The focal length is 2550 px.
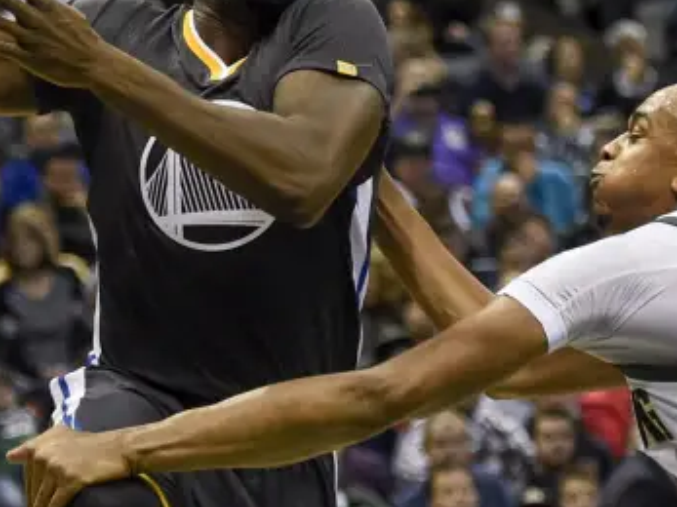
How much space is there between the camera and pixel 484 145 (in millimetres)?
15920

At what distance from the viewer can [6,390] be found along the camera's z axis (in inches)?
471

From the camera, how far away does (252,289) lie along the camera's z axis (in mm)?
5686

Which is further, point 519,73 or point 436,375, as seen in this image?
point 519,73

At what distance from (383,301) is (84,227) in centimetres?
183

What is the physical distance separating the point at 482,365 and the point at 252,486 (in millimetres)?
718

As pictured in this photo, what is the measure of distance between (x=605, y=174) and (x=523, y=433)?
22.3 feet

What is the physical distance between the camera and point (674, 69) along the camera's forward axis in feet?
60.4

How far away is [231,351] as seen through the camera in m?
5.70

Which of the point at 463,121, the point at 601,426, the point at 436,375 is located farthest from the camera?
the point at 463,121

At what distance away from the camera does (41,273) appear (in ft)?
42.1

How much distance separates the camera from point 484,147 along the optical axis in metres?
15.9

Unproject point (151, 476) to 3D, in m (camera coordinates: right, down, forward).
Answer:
(-0.39, 0.47, 5.34)

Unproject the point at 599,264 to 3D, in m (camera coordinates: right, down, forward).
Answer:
(0.55, 0.02, 5.33)

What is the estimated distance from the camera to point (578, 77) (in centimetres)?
1715

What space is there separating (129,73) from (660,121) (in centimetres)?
129

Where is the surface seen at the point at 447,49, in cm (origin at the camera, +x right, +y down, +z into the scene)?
(75, -140, 1743)

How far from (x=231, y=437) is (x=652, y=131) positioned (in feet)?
4.16

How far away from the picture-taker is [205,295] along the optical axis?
569 cm

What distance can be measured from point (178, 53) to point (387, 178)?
89 cm

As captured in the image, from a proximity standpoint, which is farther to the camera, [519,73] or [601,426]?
[519,73]

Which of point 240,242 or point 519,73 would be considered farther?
point 519,73

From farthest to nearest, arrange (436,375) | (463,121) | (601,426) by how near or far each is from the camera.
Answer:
(463,121)
(601,426)
(436,375)
